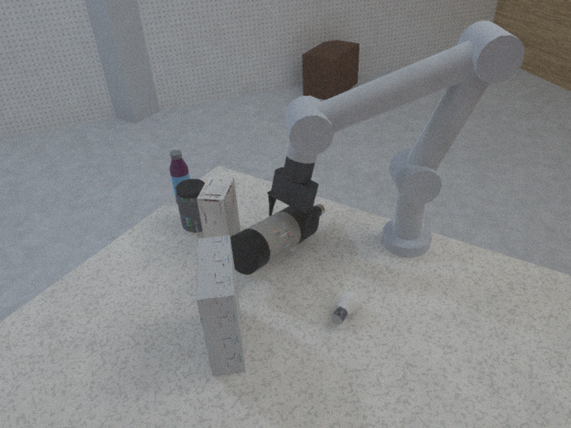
**Say which is more distant from the camera: the bulb near column 346, row 306 or the box near column 219, row 306.**
bulb

**Would you say the bottle near column 271, row 238 or the jar near column 189, row 204 is farther from the camera?**
jar

**What's the distance from my viewpoint to the surface at column 449, row 224? Use millimetres. No need to be exact. Number only.**
2322

**Estimate the camera's range to the surface at column 398, row 201. Use millimetres. No need to be exact. Number only.**
1105

**How far is it from the jar near column 189, row 204 over to the surface at column 398, row 201? Use millimetres. No need to be exact. Number only.**
495

**Can you tell how far the surface at column 409, row 250 is from the camera? Use millimetres. No need to be exact. Number only.**
1126

**For this photo, is the surface at column 374, row 154 or the surface at column 283, row 220 closer to the camera?**
surface at column 283, row 220

**Give the depth of the surface at column 417, row 195 relative to the camera. Use millimetres. No need to be exact. Number only.**
1048

